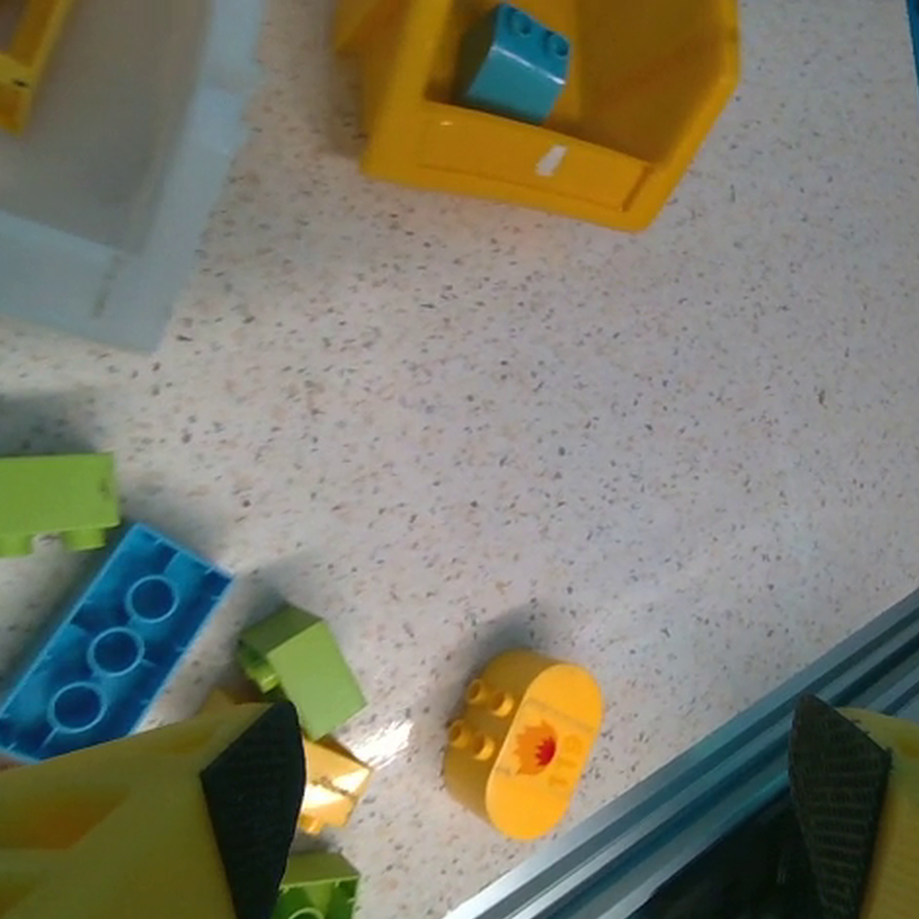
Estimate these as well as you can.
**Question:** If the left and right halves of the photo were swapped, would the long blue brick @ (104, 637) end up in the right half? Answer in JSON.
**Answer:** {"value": "yes"}

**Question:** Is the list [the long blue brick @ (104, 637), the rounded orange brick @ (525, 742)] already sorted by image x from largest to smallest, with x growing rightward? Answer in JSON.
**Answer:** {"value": "no"}

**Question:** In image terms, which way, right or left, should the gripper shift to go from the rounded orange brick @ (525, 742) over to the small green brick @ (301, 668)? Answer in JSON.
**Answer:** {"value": "left"}

